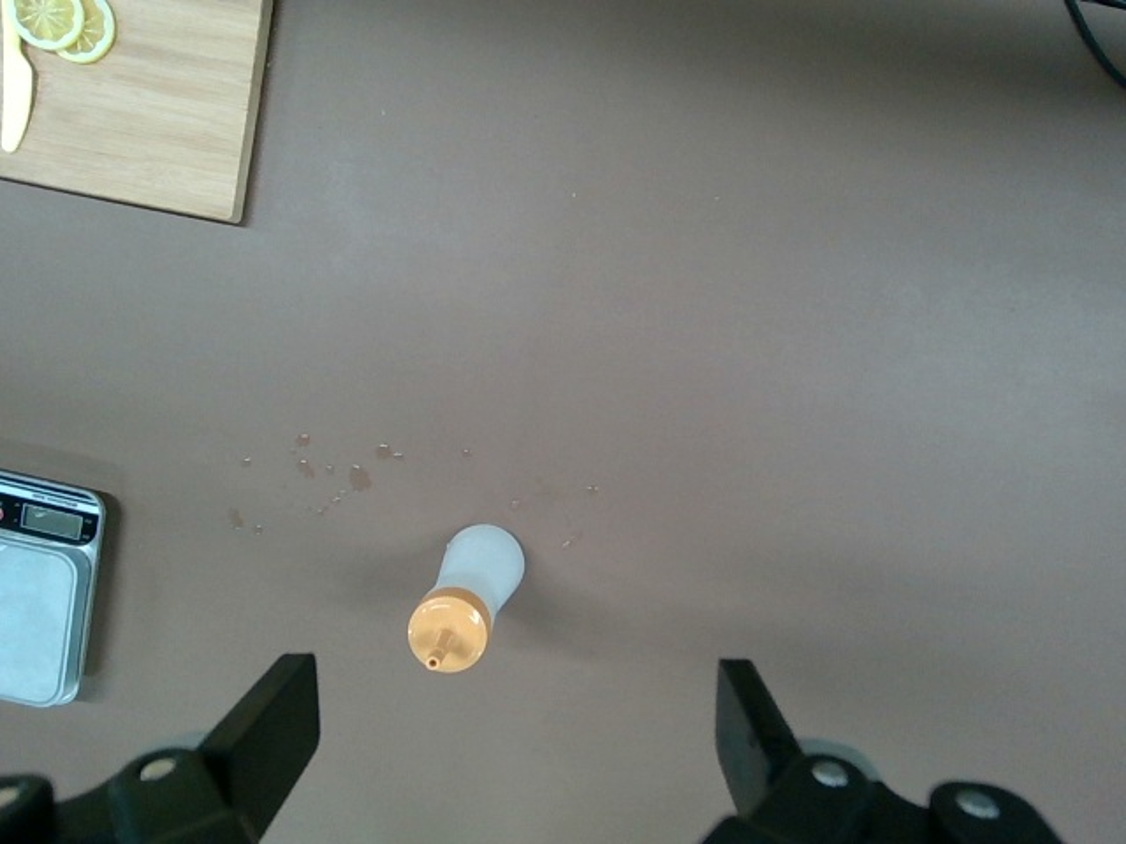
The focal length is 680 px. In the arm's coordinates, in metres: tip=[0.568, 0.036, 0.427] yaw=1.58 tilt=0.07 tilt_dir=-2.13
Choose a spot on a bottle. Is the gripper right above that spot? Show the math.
Bottle: pixel (482, 563)
Going straight down, the gripper lands at: (579, 454)
Offset right in the picture ≈ -0.074 m
Offset up in the picture ≈ -0.076 m
Picture right, in the arm's axes = (cos(yaw), sin(yaw)) = (cos(1.58), sin(1.58)) = (-0.009, 1.000)
Picture up, in the arm's axes = (-sin(yaw), cos(yaw)) = (-1.000, -0.009)
Move = offset right * picture right + offset up * picture up = -0.074 * (-0.009, 1.000) + (-0.076) * (-1.000, -0.009) = (0.077, -0.073) m
New position = tip + move = (0.568, 0.036) + (0.077, -0.073) = (0.645, -0.037) m
Length of the move = sqrt(0.077^2 + (-0.073)^2) = 0.106 m
Lined up (within 0.02 m)? 0.106 >= 0.02, so no
